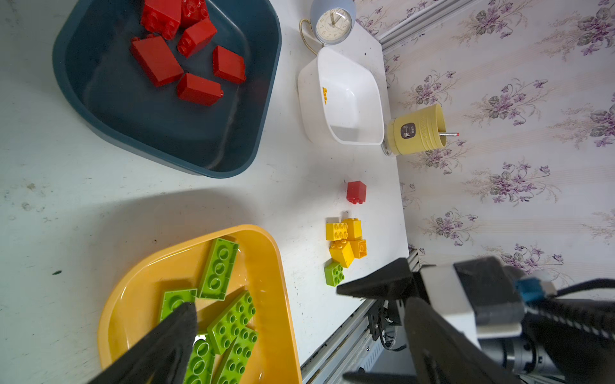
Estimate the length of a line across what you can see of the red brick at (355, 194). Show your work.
Actual span: about 5.0 cm
Edges: (355, 204), (357, 181)
Span in pixels = sqrt((357 - 355)^2 + (204 - 181)^2) = 23 px
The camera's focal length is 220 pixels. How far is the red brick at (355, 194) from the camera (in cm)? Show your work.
Depth = focal length * actual span / span in pixels = 220 * 5.0 / 23 = 47.8 cm
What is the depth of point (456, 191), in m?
0.731
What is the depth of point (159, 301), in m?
0.223
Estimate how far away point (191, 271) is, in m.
0.248
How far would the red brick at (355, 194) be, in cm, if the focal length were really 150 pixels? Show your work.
Depth = focal length * actual span / span in pixels = 150 * 5.0 / 23 = 32.6 cm
